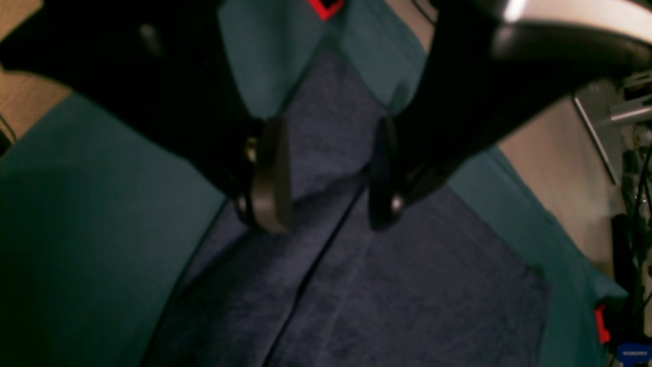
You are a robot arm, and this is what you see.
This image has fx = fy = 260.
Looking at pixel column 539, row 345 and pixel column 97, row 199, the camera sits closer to pixel column 97, row 199.
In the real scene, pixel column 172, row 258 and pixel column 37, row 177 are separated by 0.07 m, point to point.
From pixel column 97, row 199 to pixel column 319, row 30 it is 0.20 m.
